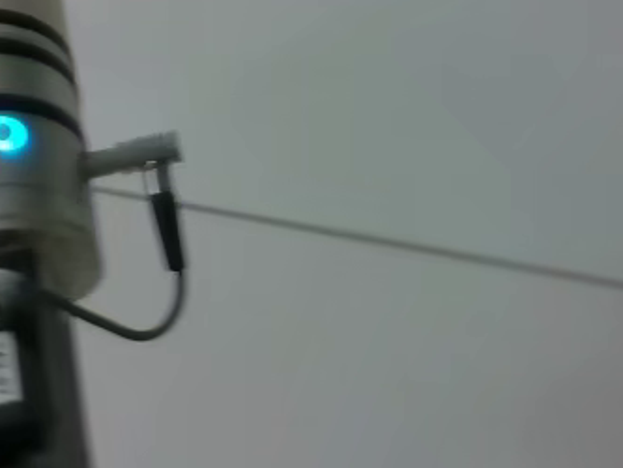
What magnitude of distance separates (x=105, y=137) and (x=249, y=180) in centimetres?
10.4

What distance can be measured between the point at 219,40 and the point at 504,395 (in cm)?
34.5

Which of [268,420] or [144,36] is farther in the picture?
[144,36]

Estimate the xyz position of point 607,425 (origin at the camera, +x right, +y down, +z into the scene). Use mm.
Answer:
(140, 91, 547)

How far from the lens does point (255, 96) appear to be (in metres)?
0.742

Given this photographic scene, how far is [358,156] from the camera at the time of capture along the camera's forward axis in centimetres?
69.6

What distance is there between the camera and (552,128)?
2.303 feet

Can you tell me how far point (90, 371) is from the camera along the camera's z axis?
0.600 m

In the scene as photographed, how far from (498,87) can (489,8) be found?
0.078 meters

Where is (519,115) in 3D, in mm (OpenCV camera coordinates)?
(127, -73, 712)

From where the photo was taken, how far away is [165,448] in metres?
0.563

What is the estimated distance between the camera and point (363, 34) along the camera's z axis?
2.539ft

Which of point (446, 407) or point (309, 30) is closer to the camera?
point (446, 407)

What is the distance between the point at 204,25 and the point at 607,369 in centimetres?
38.3

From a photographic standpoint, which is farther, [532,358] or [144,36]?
[144,36]

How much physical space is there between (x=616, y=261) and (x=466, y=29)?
21.9 cm

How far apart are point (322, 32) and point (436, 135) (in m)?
0.127

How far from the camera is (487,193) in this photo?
66.8 cm

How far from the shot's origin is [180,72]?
76.7 cm

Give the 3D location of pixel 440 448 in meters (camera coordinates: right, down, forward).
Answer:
(0.062, 0.103, 0.546)

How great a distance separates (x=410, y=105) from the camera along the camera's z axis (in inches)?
28.45
